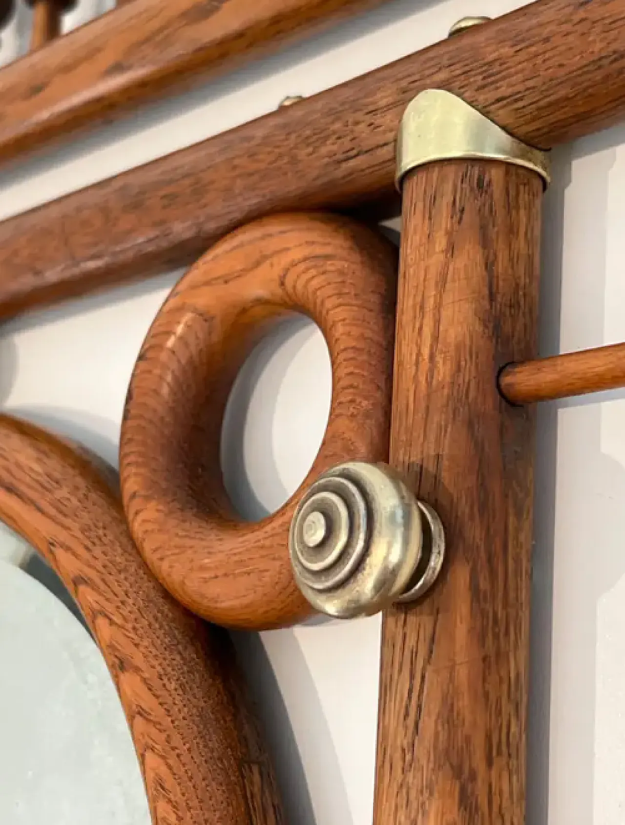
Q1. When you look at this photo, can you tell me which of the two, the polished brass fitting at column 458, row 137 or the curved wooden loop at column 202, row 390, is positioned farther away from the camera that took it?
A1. The curved wooden loop

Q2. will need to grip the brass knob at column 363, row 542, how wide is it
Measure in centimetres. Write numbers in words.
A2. Three centimetres

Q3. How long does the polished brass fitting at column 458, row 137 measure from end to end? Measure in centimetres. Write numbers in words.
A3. Three centimetres

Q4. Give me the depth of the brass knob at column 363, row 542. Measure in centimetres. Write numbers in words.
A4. Twenty-seven centimetres

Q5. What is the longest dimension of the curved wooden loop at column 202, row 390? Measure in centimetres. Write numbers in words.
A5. Ten centimetres

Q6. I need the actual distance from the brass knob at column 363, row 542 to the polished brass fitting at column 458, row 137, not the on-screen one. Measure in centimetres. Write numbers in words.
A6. Nine centimetres

